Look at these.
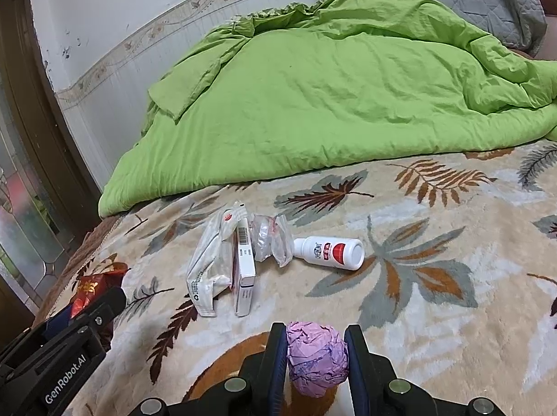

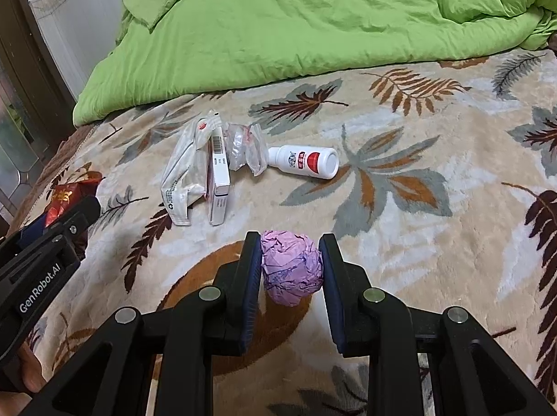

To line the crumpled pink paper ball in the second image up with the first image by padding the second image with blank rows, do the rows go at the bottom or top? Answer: top
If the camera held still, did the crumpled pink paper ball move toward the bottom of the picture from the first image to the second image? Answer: no
